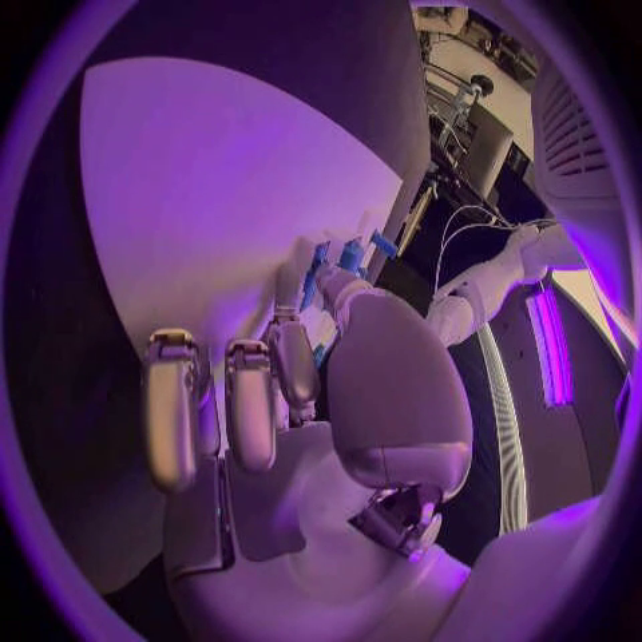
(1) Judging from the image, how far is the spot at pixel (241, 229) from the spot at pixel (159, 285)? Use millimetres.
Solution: 42 mm
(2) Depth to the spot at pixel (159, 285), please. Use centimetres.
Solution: 5.4 cm
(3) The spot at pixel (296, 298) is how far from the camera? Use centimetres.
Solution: 15.6 cm
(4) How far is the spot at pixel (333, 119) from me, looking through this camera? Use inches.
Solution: 3.2 in
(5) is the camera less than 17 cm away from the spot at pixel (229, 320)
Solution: Yes
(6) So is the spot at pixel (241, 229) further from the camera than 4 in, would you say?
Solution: No
